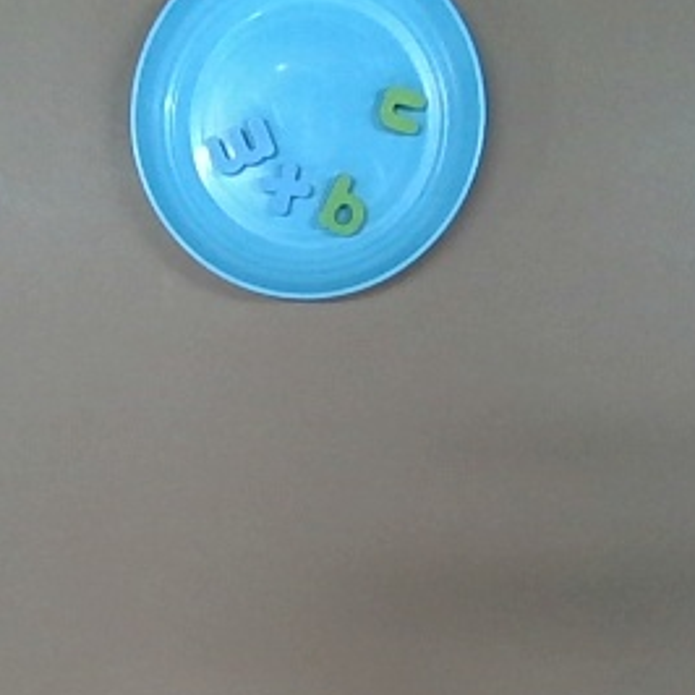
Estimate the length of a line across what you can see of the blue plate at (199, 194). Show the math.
True span ~ 20.1 cm
Edge pixels: (131, 114), (487, 114)
Span in the image = 487 - 131 = 356 px
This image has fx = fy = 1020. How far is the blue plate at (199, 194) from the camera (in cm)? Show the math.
Distance = focal length * true span / span in the image = 1020 * 20.1 / 356 = 57.6 cm
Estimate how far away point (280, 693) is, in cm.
66.1
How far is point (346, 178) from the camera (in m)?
0.59
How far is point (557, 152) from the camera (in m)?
0.59
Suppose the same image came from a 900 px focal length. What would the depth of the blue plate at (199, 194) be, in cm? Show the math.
Distance = focal length * true span / span in the image = 900 * 20.1 / 356 = 50.8 cm
